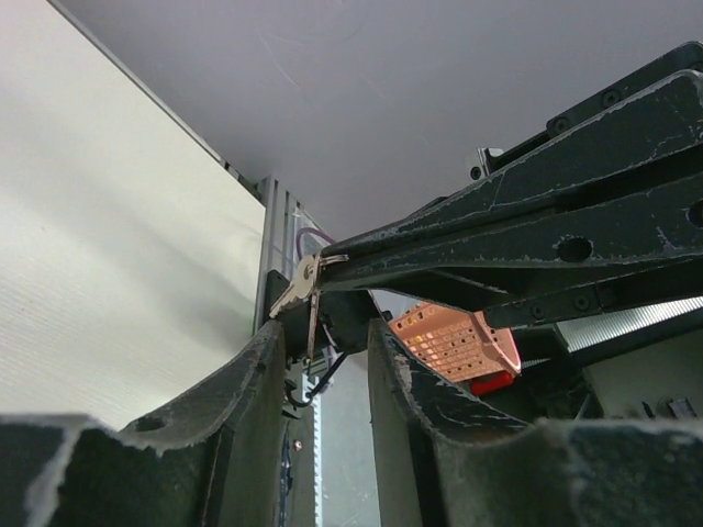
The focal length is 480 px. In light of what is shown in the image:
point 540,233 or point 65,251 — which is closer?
point 540,233

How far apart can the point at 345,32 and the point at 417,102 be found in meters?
0.153

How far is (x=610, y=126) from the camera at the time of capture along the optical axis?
143mm

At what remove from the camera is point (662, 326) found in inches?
143.73

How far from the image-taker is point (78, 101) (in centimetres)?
48.2

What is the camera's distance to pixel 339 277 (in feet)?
0.517

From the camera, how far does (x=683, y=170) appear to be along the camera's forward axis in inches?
5.51

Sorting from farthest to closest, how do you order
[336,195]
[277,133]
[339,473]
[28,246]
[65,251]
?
[336,195]
[277,133]
[339,473]
[65,251]
[28,246]

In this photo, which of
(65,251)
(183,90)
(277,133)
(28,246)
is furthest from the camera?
(277,133)

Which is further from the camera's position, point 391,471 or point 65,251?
point 65,251

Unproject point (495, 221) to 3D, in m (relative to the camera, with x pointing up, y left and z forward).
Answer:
(0.014, -0.046, 0.156)

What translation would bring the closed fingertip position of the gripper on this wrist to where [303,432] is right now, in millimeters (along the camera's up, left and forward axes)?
(-180, 49, 409)

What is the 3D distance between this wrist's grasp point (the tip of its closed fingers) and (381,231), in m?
0.036

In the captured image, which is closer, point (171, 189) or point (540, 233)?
point (540, 233)

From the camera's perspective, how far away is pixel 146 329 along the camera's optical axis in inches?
16.90

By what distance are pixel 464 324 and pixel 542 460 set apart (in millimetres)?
858

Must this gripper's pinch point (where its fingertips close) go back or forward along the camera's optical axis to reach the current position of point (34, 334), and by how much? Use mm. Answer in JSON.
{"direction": "forward", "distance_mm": 189}

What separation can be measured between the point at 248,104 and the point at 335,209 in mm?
246

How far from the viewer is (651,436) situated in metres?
0.034

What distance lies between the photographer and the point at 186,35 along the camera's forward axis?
627 mm

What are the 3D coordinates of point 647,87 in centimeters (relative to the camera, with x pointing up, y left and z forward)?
(5.4, -9.1, 14.9)

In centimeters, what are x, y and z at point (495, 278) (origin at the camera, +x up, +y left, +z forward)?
(-0.6, -5.4, 18.0)

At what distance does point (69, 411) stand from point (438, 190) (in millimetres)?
670

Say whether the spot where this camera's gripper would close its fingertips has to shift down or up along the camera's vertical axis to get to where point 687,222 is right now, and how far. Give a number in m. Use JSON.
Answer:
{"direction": "up", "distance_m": 0.030}

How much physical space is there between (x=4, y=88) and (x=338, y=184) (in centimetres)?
50.6

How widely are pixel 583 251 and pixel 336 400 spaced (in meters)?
0.556

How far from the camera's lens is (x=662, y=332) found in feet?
11.997
